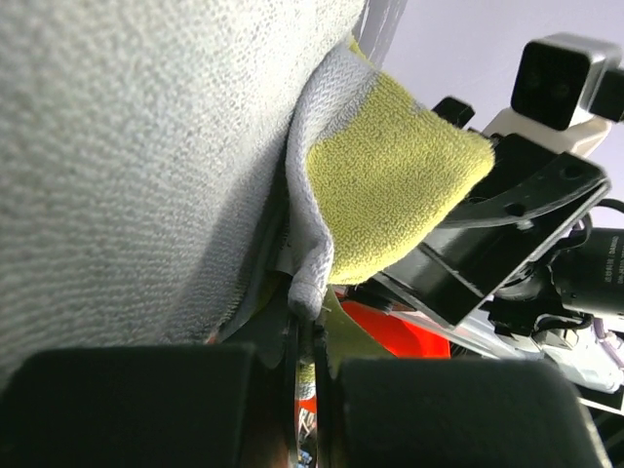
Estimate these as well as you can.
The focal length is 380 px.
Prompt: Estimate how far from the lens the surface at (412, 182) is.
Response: I'd say 0.143 m.

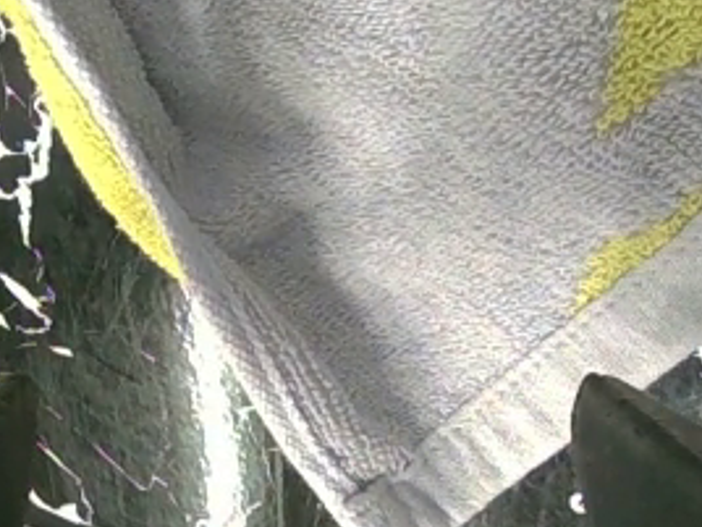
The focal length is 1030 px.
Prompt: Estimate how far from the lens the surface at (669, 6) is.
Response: I'd say 0.142 m.

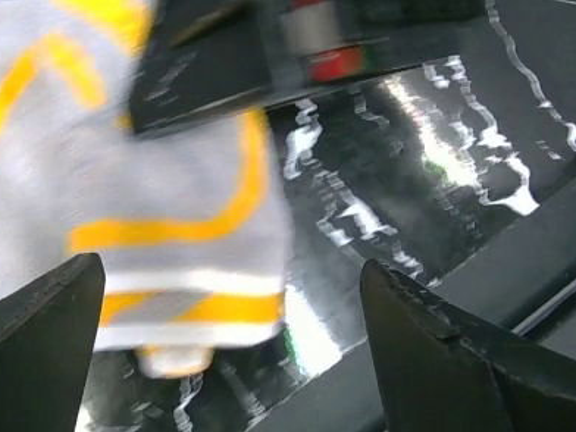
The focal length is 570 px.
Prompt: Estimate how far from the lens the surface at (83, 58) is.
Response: I'd say 0.170 m.

